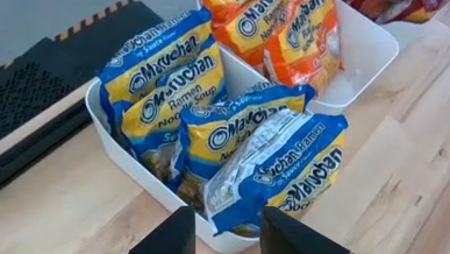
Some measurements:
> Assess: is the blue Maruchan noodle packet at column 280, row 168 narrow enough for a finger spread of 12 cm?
yes
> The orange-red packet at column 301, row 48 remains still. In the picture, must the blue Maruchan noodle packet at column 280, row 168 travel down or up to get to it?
up
